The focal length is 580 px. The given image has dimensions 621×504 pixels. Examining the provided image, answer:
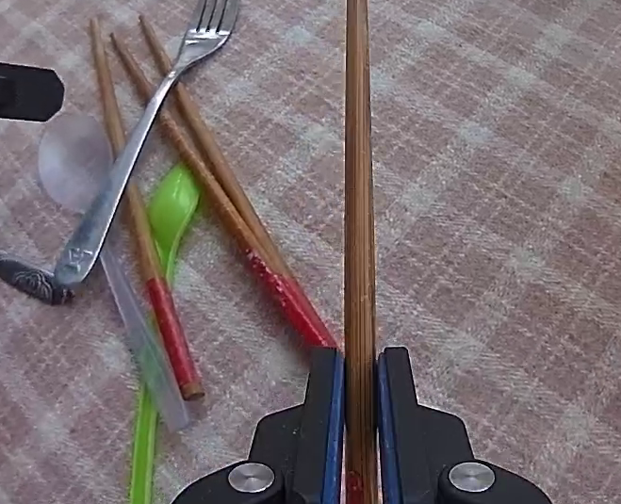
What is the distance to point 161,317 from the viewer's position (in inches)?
7.92

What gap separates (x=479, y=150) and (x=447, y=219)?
3.4cm

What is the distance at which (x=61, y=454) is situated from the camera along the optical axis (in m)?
0.195

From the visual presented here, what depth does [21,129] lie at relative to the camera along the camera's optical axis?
10.43 inches

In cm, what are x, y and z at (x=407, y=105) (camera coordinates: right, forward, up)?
(4.1, 23.7, 6.2)

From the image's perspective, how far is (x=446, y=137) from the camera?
0.749 feet

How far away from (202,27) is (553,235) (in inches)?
7.61

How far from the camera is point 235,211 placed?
21.8 cm

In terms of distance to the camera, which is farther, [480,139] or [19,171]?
[19,171]

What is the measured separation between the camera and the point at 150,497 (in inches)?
7.27

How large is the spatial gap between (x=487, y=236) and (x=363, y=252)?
8.7 centimetres

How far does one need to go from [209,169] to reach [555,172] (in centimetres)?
14.0

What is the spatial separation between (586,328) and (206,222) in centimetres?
14.9

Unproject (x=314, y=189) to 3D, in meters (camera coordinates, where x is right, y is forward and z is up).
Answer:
(0.001, 0.226, 0.024)

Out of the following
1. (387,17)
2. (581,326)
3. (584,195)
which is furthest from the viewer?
(387,17)

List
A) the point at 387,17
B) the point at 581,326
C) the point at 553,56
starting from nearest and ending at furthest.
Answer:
the point at 581,326, the point at 553,56, the point at 387,17

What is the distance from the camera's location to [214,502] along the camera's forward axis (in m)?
0.077

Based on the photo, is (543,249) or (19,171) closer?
(543,249)

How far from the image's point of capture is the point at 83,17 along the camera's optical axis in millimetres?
295

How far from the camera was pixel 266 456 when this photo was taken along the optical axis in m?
0.092

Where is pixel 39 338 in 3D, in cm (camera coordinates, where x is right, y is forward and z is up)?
(-11.0, 21.6, -3.6)

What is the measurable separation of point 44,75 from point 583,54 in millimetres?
229

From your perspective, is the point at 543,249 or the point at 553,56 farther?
the point at 553,56
